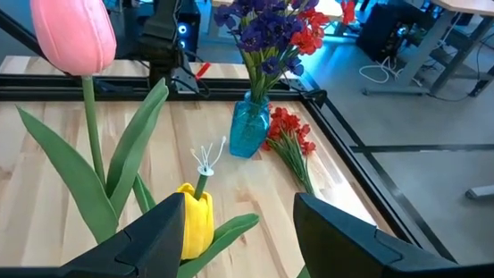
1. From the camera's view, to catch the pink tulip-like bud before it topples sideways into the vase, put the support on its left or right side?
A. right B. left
A
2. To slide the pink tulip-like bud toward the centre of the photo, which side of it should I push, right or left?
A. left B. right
A
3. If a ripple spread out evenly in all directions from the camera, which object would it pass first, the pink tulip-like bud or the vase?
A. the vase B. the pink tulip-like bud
B
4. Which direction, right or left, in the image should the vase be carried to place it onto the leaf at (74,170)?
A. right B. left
B
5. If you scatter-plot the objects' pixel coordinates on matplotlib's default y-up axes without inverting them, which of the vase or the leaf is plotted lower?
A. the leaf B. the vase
B
